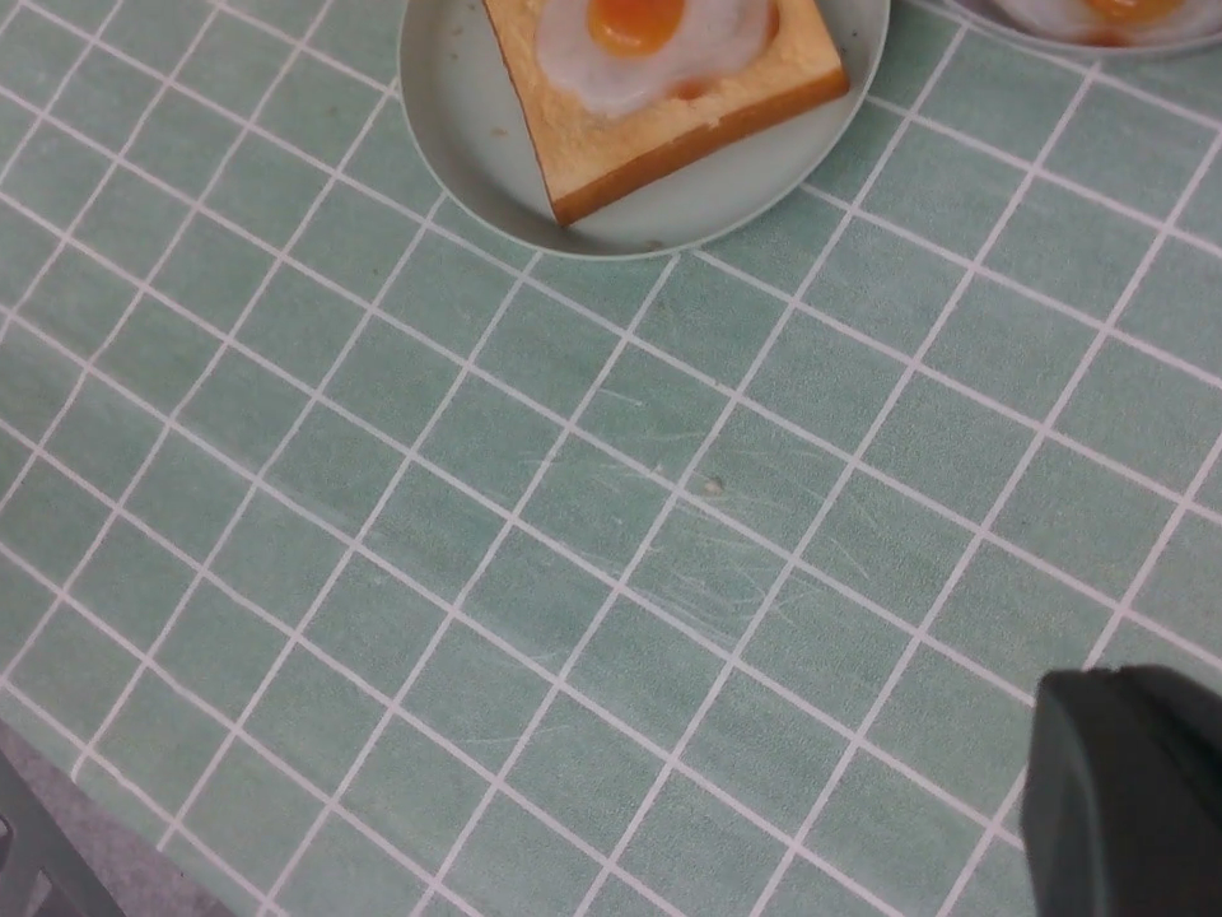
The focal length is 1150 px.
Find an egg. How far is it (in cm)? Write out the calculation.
Pixel: (624, 49)
Endpoints: (537, 58), (754, 58)
Span in the image = 754 − 537 = 217 px
Real span ≈ 8.3 cm
Depth = focal length × real span ÷ span in the image = 1150 × 8.3 ÷ 217 = 44.0 cm
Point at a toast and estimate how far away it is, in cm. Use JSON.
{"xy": [602, 154], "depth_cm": 43.1}
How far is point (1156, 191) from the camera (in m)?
0.402
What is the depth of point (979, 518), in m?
0.391
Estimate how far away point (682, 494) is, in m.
0.418
